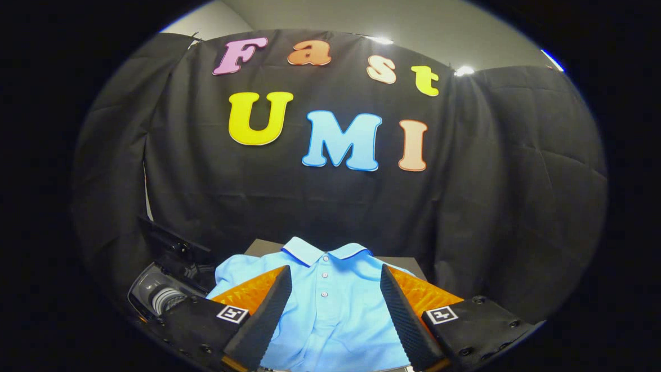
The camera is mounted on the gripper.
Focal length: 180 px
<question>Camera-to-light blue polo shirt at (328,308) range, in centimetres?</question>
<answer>The distance from the camera to the light blue polo shirt at (328,308) is 20.4 cm.</answer>
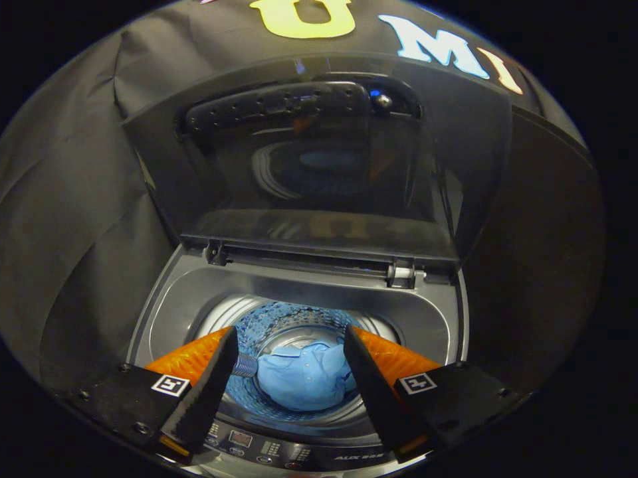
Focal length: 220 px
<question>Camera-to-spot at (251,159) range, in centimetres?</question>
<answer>The distance from the camera to the spot at (251,159) is 19.4 cm.</answer>
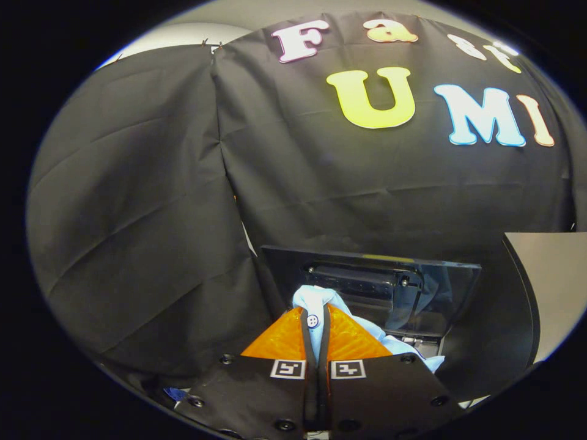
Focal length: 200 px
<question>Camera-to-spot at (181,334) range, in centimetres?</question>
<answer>The distance from the camera to the spot at (181,334) is 57.6 cm.</answer>
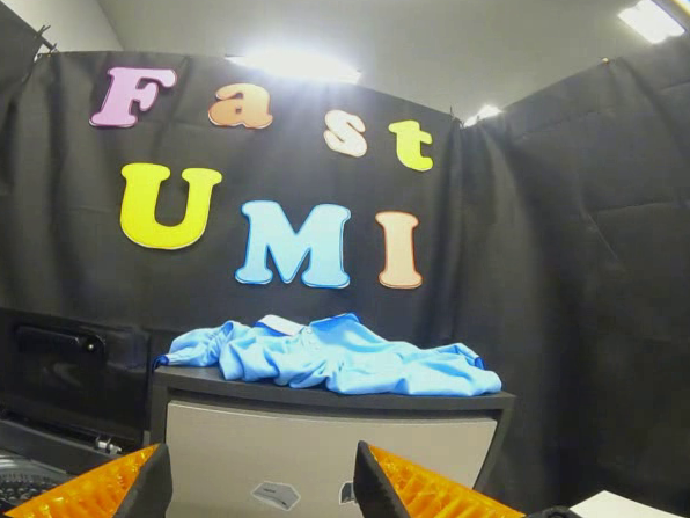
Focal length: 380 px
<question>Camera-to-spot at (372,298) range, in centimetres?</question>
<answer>The distance from the camera to the spot at (372,298) is 120.4 cm.</answer>
